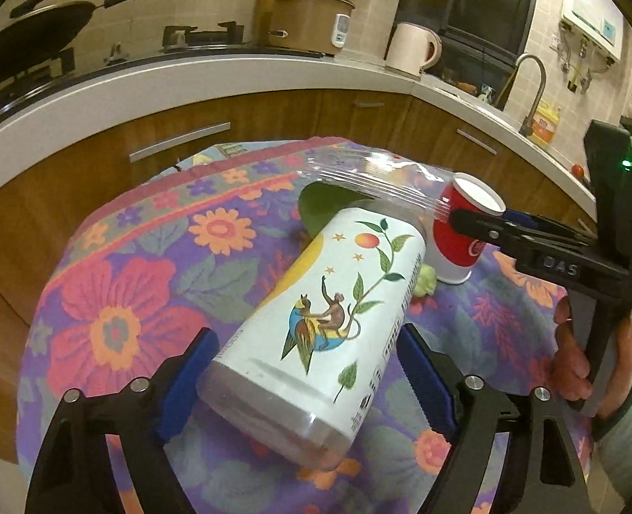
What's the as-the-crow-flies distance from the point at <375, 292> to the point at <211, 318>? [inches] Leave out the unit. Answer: 4.0
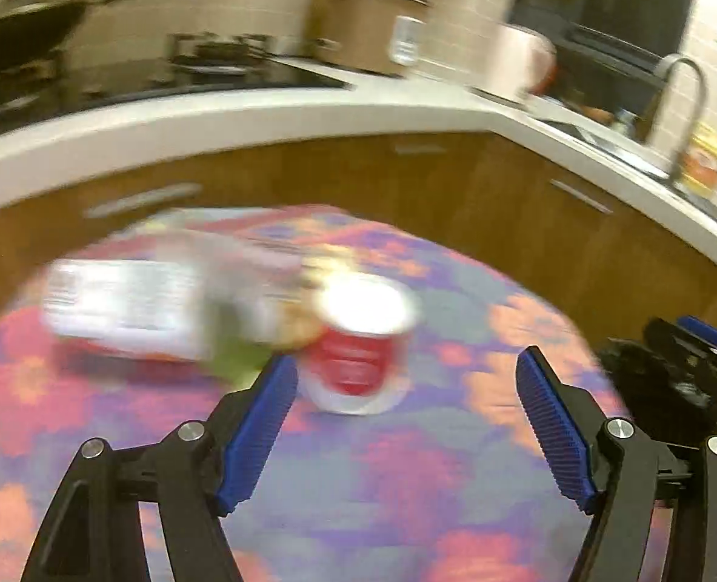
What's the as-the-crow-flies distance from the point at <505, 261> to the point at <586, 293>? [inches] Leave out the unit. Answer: 9.0
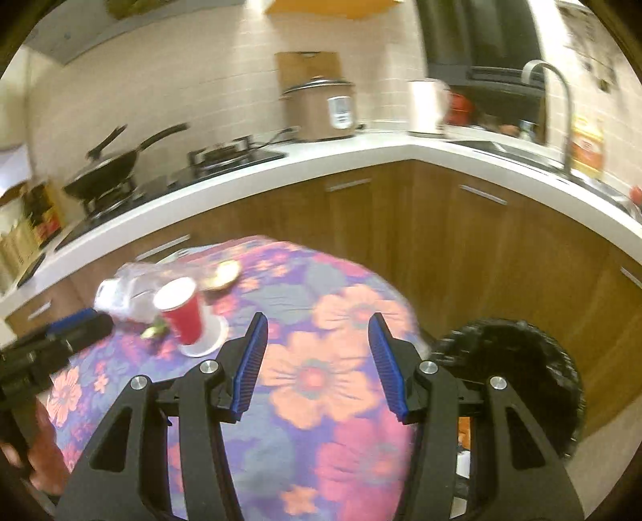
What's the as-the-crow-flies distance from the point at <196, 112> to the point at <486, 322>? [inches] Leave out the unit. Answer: 45.7
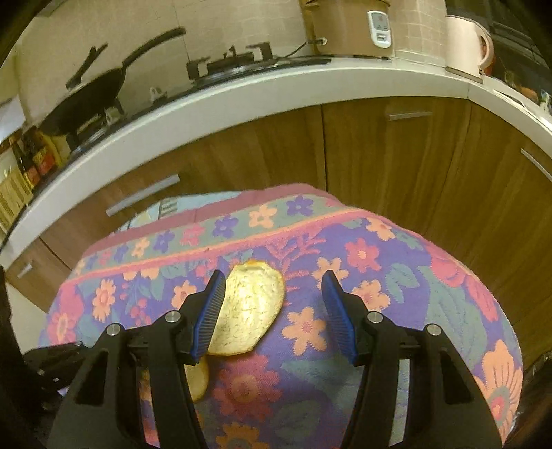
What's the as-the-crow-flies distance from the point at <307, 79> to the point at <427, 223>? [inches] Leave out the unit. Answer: 27.4
